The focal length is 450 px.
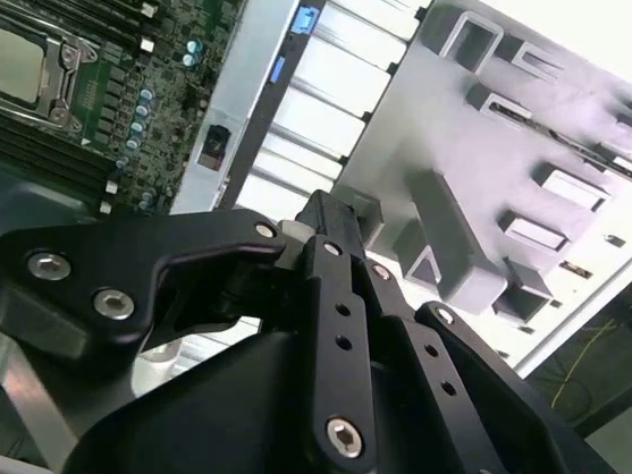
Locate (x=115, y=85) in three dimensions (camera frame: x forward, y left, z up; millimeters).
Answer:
(313, 143, 108)

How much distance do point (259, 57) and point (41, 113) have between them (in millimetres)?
241

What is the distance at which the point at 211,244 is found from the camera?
0.328 feet

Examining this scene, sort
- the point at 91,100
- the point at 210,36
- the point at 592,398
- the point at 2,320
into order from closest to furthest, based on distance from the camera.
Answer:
the point at 2,320
the point at 210,36
the point at 91,100
the point at 592,398

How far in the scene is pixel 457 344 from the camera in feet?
0.375

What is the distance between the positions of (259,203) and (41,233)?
0.312 metres

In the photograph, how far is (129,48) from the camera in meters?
0.305

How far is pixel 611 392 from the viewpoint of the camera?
5.738 feet

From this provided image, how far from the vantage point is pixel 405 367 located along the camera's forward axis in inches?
3.67

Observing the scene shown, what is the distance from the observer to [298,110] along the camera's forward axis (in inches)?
13.64

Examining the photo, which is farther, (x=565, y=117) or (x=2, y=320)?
(x=565, y=117)

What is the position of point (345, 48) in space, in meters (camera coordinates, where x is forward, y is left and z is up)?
(0.323, -0.021, 0.135)

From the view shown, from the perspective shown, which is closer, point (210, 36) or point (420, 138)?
point (210, 36)

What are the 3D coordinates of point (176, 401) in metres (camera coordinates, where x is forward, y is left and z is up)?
(0.065, 0.021, -0.025)

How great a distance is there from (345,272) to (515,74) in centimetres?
27.8

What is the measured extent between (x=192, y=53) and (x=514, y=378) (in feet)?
0.944

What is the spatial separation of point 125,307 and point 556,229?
0.399 metres

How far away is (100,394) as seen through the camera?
0.228 ft

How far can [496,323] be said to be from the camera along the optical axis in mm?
461

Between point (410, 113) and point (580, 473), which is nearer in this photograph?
point (580, 473)

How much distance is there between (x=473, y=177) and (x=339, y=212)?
0.798 feet

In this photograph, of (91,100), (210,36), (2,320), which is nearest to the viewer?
(2,320)

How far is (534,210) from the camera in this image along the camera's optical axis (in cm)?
38.3
